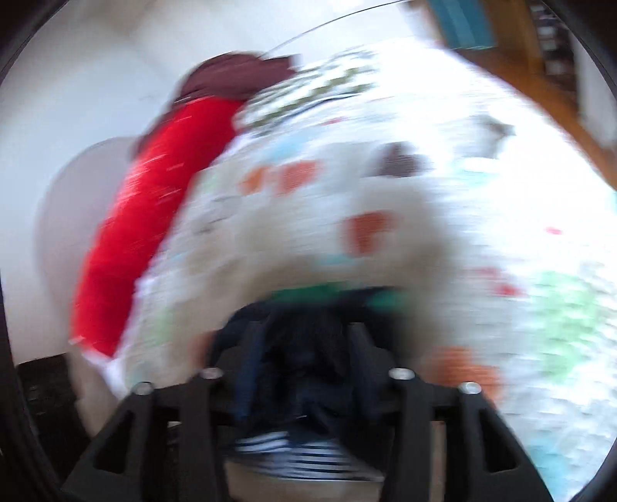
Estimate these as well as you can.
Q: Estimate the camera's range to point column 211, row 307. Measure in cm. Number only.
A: 30.8
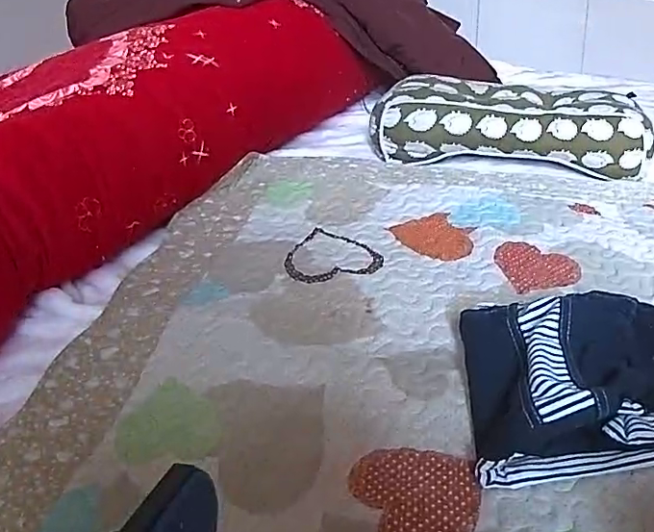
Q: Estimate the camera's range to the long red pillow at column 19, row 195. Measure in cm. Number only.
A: 51.8
